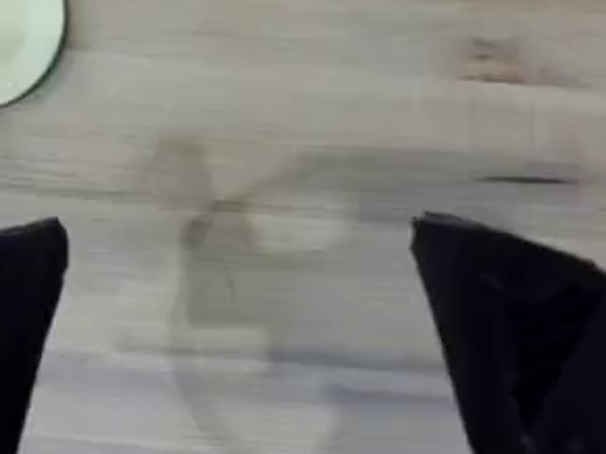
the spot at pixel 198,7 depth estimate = 0.455 m
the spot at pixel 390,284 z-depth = 0.470 m
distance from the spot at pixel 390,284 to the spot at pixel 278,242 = 0.072 m
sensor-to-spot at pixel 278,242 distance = 0.463 m
